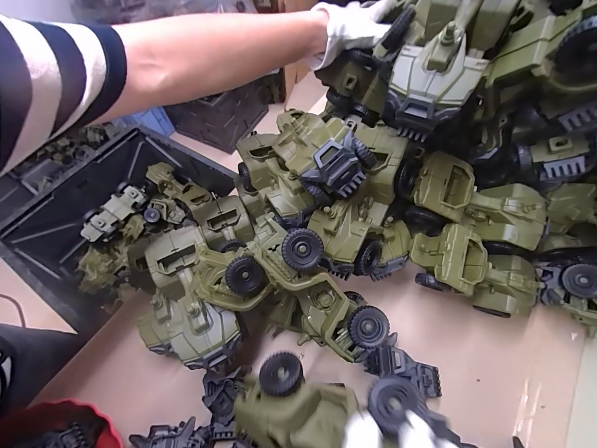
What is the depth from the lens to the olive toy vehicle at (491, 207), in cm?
35.2
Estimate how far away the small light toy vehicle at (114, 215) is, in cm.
75.9
